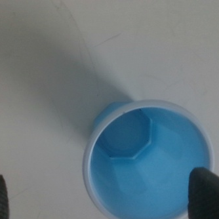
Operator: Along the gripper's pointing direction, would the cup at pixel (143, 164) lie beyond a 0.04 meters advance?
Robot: yes
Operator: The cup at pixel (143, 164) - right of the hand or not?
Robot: yes
